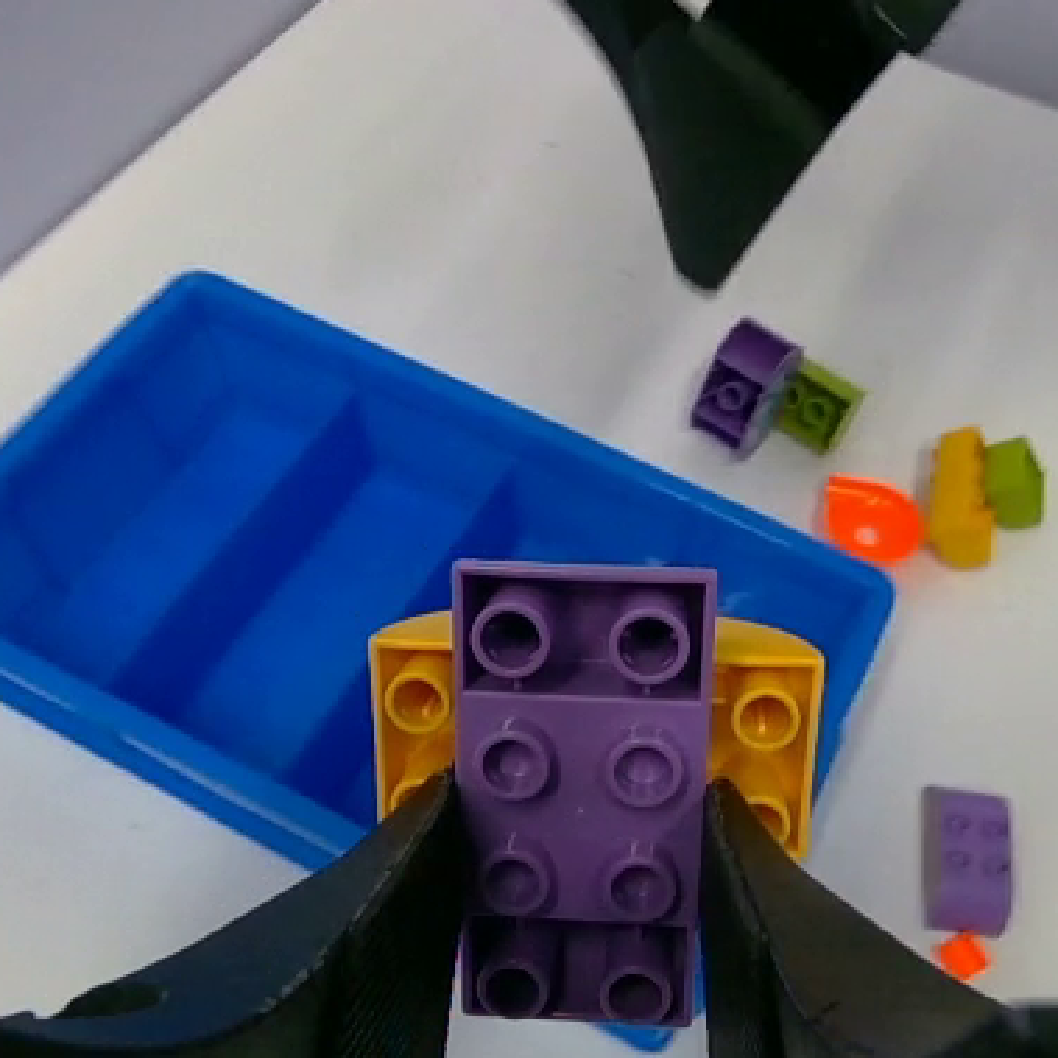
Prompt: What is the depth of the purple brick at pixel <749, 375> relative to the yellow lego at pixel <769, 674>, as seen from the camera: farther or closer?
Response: farther

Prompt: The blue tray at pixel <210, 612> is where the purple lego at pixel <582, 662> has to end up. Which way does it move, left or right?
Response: left

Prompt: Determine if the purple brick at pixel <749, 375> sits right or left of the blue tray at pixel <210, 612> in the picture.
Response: right

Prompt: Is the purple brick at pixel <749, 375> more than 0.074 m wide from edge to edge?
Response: no

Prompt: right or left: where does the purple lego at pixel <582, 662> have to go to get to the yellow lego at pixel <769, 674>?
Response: right

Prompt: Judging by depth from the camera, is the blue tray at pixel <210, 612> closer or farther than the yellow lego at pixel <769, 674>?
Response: farther

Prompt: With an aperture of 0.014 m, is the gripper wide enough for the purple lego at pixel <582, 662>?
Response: no

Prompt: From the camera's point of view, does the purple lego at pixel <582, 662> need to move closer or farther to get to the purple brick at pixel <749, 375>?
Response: farther

